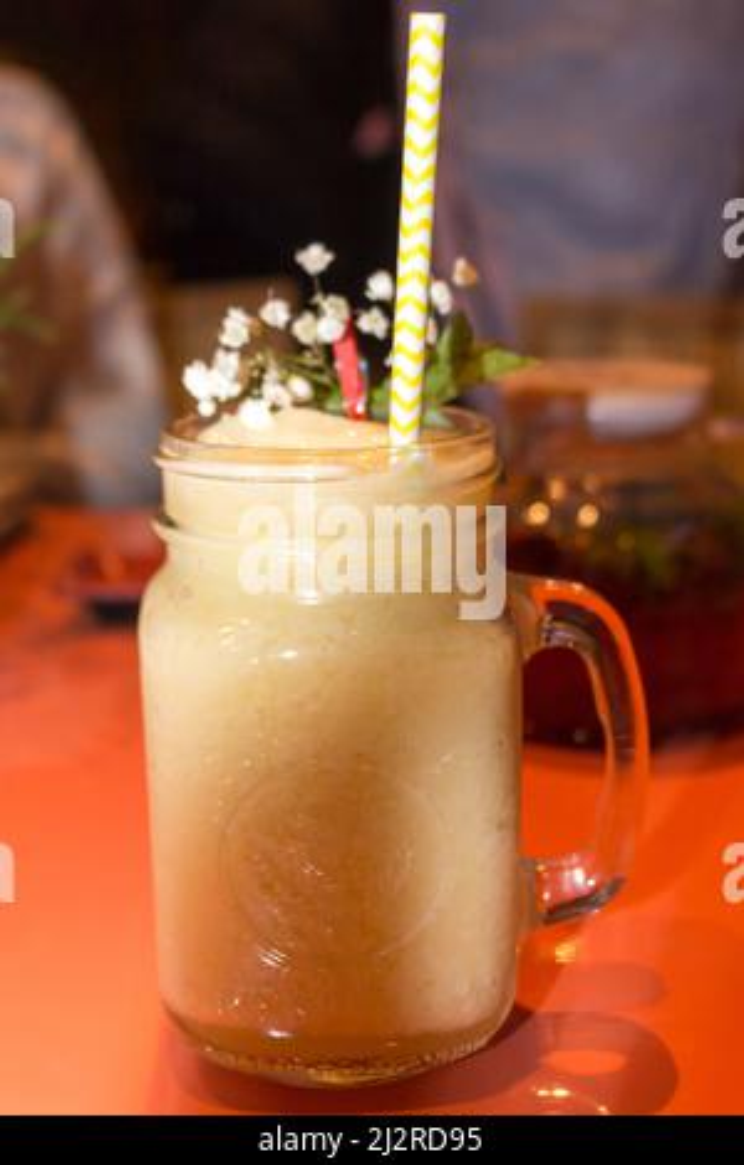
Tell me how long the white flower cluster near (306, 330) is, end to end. It's about 2.5 inches long.
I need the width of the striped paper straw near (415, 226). Close to 0.2 inches.
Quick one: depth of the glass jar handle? The camera is 20.0 inches from the glass jar handle.
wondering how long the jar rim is close to 2.6 inches
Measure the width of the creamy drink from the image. Close to 2.9 inches.
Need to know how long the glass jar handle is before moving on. 2.7 inches or so.
